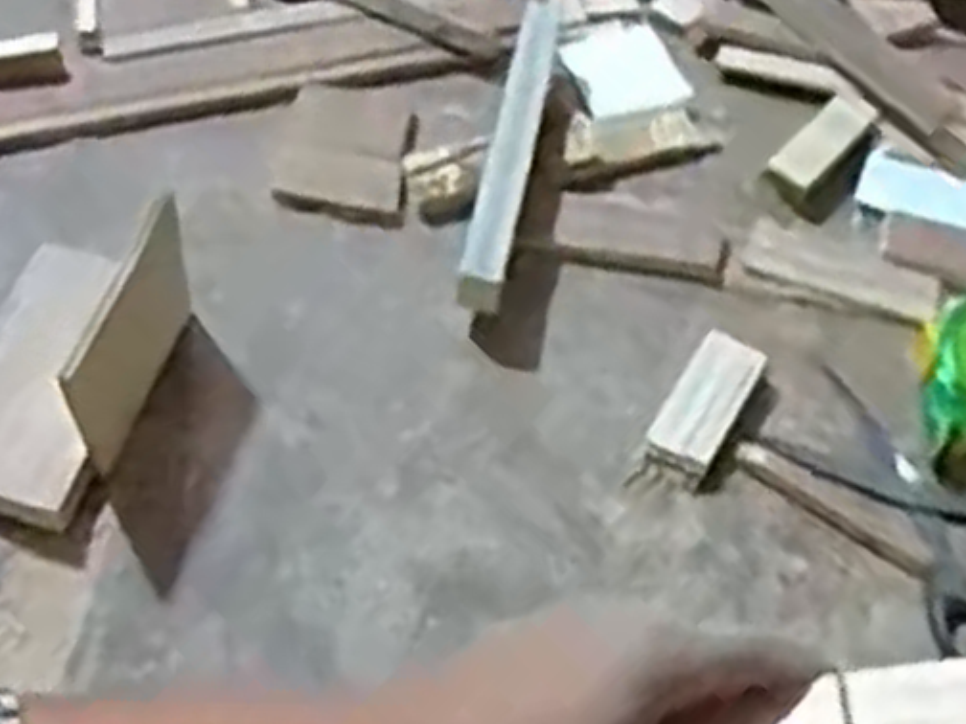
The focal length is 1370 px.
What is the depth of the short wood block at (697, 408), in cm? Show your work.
Edges: (742, 343), (668, 468)
Actual size: about 6.1 cm
Size in the image = sqrt((742 - 668)^2 + (468 - 343)^2) = 145 px
Depth = focal length * actual size / size in the image = 1370 * 6.1 / 145 = 57.6 cm
